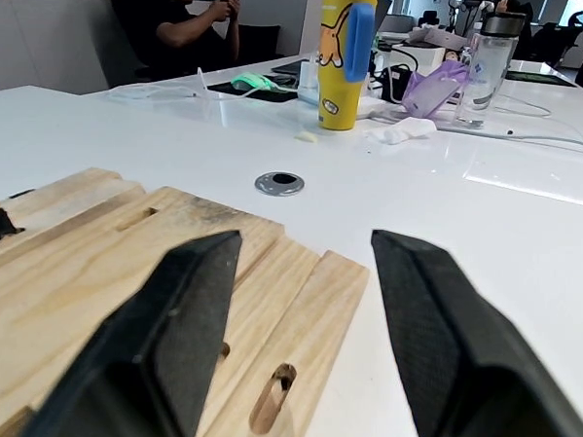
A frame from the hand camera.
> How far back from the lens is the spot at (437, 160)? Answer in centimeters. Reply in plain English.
Measured from the camera, the spot at (437, 160) is 42.9 centimeters away.
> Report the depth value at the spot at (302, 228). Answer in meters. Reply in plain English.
The depth of the spot at (302, 228) is 0.276 meters.
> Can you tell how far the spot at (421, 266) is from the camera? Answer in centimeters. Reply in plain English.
The spot at (421, 266) appears at a camera distance of 6.9 centimeters.
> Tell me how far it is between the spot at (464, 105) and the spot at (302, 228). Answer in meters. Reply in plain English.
A string stretched from the spot at (464, 105) to the spot at (302, 228) would measure 0.469 meters.
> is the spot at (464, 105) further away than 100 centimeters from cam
no
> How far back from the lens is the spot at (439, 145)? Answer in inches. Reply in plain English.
The range from the camera to the spot at (439, 145) is 18.9 inches.
